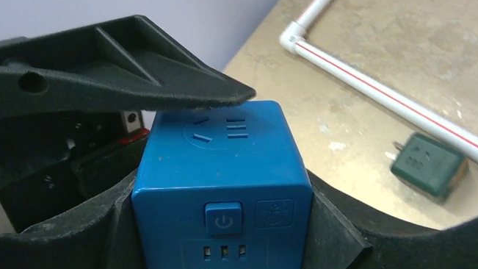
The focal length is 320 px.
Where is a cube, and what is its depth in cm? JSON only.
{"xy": [223, 184], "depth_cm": 9.6}
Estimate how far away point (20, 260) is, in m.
0.05
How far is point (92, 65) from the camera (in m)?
0.14
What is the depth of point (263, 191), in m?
0.10
